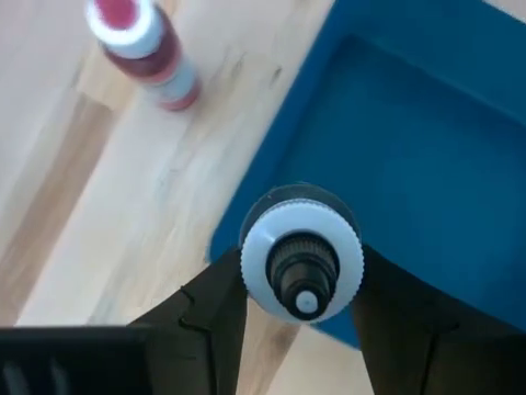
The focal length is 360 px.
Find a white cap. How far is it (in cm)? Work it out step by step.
Position in the image: (133, 42)
Edges: (91, 29), (163, 29)
Apparent size = 163 - 91 = 72 px
Physical size ≈ 2.9 cm
Distance from the camera = focal length · physical size / apparent size = 360 · 2.9 / 72 = 14.5 cm
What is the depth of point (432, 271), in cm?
24.2
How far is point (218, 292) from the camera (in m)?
0.074
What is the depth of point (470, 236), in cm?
24.3
